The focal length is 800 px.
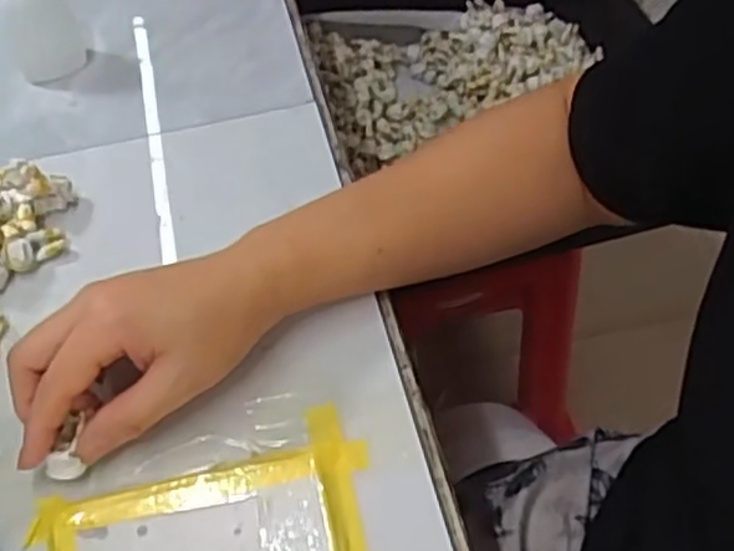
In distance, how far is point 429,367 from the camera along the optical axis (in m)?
1.305

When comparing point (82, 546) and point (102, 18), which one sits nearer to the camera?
point (82, 546)

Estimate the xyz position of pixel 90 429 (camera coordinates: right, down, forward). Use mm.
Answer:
(-123, 68, 350)

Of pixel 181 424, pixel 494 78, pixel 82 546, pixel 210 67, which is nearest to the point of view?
pixel 82 546

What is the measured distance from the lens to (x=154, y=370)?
0.344 meters

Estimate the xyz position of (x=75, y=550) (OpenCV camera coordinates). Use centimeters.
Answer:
(-12.5, 11.8, 33.8)

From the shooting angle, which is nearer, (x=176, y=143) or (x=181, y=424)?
(x=181, y=424)

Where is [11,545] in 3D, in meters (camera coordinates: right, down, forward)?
(-0.155, 0.118, 0.343)

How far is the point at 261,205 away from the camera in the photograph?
474 mm

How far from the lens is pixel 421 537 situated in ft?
1.096

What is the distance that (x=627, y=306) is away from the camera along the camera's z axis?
50.90 inches

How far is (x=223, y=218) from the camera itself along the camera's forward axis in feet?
1.537

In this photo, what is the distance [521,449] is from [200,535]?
601 mm

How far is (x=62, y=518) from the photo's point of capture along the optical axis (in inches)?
13.64

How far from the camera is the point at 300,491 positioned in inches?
13.67

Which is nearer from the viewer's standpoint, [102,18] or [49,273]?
[49,273]

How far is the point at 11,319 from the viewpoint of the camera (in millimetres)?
413

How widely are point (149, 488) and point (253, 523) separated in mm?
51

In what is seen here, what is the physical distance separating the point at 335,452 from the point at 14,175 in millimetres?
251

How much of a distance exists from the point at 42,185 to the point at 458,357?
3.116 ft

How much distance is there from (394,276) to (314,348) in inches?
2.16

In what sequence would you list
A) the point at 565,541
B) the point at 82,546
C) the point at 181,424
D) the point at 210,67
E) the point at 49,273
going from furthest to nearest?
the point at 210,67 → the point at 565,541 → the point at 49,273 → the point at 181,424 → the point at 82,546

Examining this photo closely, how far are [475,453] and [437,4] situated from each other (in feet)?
1.601
